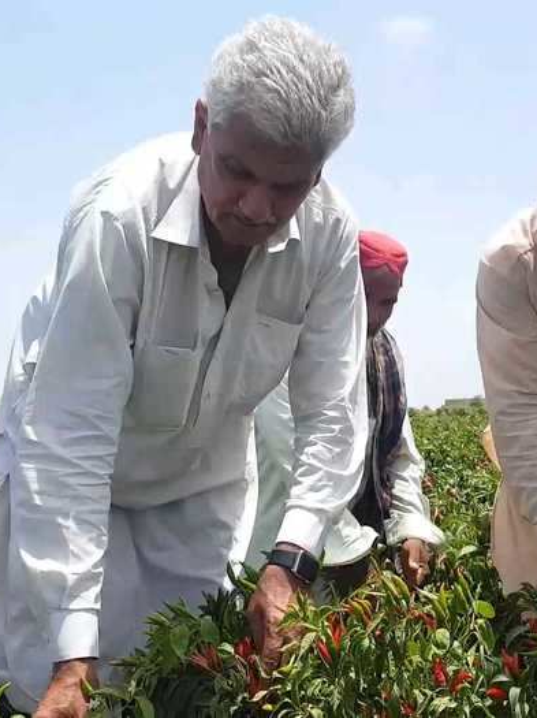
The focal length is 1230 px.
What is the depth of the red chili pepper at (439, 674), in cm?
228.1
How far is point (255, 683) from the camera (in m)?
2.326
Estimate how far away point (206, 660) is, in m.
2.367
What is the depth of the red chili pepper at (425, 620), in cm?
248.4
